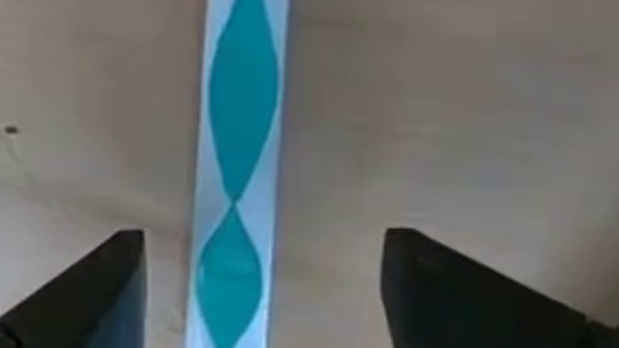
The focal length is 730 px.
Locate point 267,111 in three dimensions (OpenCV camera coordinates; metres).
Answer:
(-0.006, -0.008, 0.096)

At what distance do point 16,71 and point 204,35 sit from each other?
0.088 feet

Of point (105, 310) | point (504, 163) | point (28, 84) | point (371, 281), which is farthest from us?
point (371, 281)

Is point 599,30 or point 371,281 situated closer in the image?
point 599,30

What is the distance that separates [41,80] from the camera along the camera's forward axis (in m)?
0.10

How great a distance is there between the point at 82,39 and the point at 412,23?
4.3 cm

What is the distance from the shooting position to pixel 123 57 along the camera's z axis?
96 mm

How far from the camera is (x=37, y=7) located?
0.291 ft

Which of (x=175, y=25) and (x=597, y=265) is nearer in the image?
(x=175, y=25)

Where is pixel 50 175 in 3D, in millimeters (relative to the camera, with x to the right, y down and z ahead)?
(-41, 0, 111)

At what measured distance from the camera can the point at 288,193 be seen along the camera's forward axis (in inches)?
4.70

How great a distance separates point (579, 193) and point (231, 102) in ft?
0.20

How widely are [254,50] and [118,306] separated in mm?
35

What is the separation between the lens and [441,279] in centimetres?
9.0

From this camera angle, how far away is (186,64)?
0.10m

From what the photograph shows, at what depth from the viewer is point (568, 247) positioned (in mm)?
136

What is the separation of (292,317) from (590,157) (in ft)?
0.20

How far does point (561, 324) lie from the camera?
78mm

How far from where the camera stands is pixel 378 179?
118 millimetres

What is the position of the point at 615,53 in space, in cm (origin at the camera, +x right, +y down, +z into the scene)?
(4.0, -1.6, 10.4)

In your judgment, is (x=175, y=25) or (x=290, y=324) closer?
(x=175, y=25)

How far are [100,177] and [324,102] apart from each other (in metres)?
0.04

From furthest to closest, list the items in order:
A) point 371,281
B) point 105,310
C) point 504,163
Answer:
point 371,281 → point 504,163 → point 105,310
